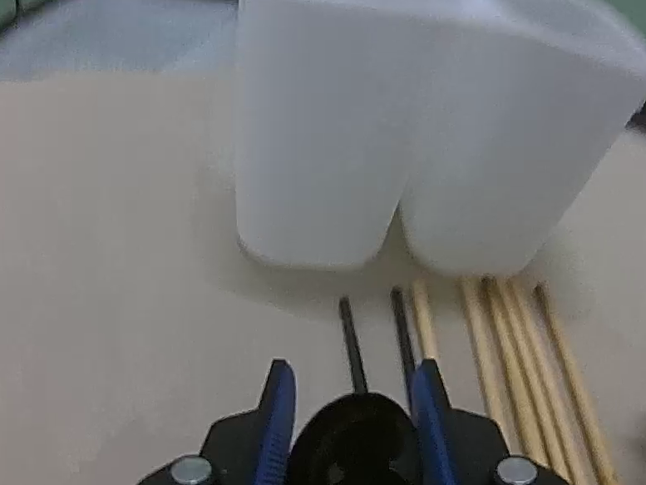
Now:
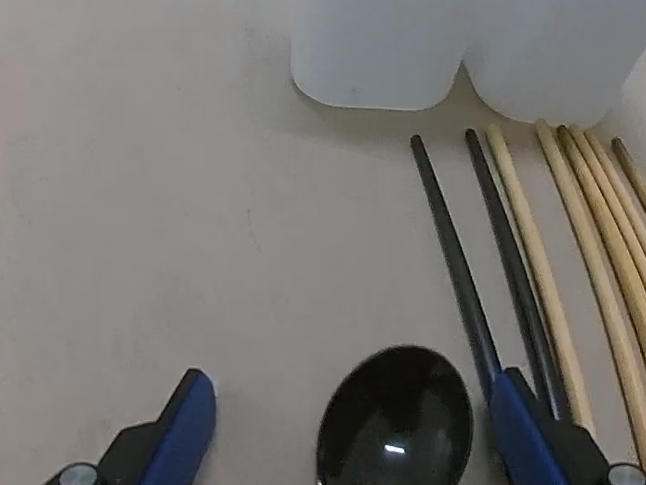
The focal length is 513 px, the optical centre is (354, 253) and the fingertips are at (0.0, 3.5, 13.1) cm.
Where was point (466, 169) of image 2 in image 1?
[387, 329]
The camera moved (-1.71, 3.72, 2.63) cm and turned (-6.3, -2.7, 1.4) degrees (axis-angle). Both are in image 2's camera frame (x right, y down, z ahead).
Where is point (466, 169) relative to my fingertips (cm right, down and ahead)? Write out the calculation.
Match in image 1: (387, 329)
Lens distortion: small
Corrected for the turn = (387, 329) rotated by (6.3, 2.7, -1.4) degrees = (412, 271)
Disparity in y = 271 − 169 = 102 px
Pixels from centre = 271 − 253 = 18 px
Depth = (focal length × move down − pixels from centre × move ahead) ÷ disparity = (513 × 3.72 − 18 × 2.63) ÷ 102 = (1908.36 − 47.34) ÷ 102 = 1861.02 ÷ 102 = 18.2 cm
Right of the camera = (x − centre x) × depth ÷ focal length = (466 − 354) × 18.2 ÷ 513 = 4.0 cm
Down from the camera = (y − centre y) × depth ÷ focal length = (169 − 253) × 18.2 ÷ 513 = -3.0 cm
Offset = (right, down, depth) − fingertips = (4.0, -3.0, 18.2) − (0.0, 3.5, 13.1) = (4.0, -6.5, 5.1) cm
Is that point where the fingertips would close? no
